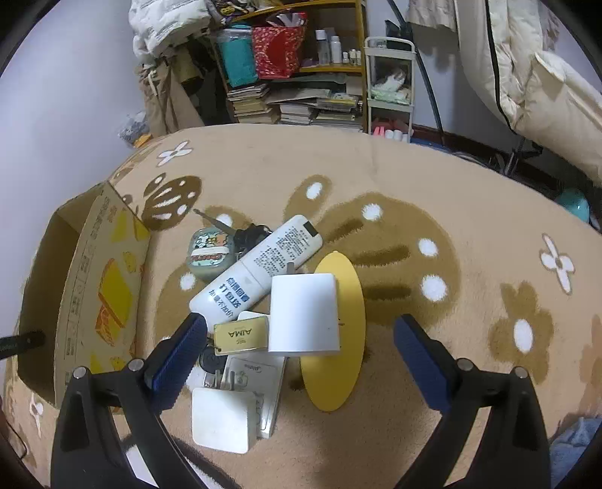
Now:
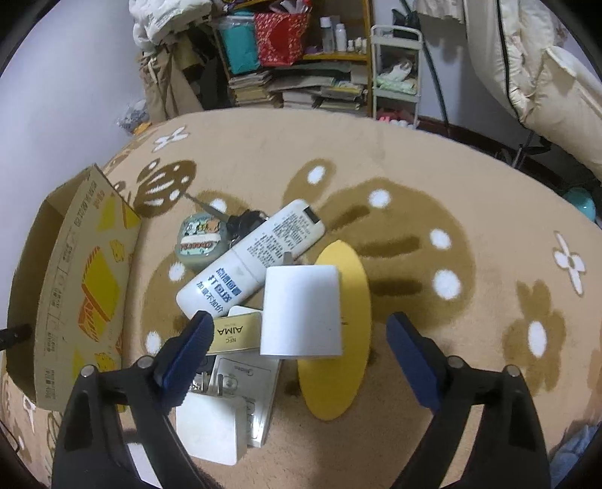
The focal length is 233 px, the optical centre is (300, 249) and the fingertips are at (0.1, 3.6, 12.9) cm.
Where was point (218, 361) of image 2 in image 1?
[230, 360]
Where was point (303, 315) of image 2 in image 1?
[305, 317]
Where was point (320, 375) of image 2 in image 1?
[321, 370]
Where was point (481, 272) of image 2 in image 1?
[466, 277]
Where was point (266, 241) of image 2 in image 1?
[271, 253]
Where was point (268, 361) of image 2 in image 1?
[274, 359]
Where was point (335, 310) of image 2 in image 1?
[333, 312]
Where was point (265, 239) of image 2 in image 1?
[270, 251]
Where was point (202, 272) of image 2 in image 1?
[213, 281]
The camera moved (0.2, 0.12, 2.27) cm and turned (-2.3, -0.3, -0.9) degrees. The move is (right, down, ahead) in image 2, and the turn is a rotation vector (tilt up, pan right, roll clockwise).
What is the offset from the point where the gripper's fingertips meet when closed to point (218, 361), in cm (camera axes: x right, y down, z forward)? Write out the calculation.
In image 1: (230, 360)
Lens distortion: large, but it has little effect on this depth
With the camera's turn undone = (230, 360) rotated by (2.3, 0.3, 0.9) degrees = (231, 347)
Shift in y = 347 - 361 = -14 px
Pixels from centre = 347 - 249 = 98 px
Depth = (focal length * move down - pixels from centre * move ahead) / shift = (233 * 0.12 - 98 * 2.27) / (-14) = (27.96 - 222.46) / (-14) = -194.5 / (-14) = 13.9 cm
Right of the camera ~ -5.6 cm
Down from the camera ~ 7.6 cm
Offset = (right, down, depth) - fingertips = (-5.6, 7.6, 13.9) - (0.1, 3.6, 12.9) = (-5.7, 4.0, 1.0) cm
Between the fingers? no
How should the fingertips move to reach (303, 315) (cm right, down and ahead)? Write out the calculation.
In image 1: (305, 317)
Lens distortion: small
With the camera's turn undone = (305, 317) rotated by (2.3, 0.3, 0.9) degrees = (305, 307)
Shift in y = 307 - 315 = -8 px, too small to triangulate
Estimated depth ~ 13.6 cm
Right of the camera = (x - centre x) * depth / focal length = (303 - 300) * 13.6 / 233 = 0.2 cm
Down from the camera = (y - centre y) * depth / focal length = (315 - 249) * 13.6 / 233 = 3.9 cm
Offset = (right, down, depth) - fingertips = (0.2, 3.9, 13.6) - (0.1, 3.6, 12.9) = (0.1, 0.3, 0.7) cm
Between the fingers? maybe
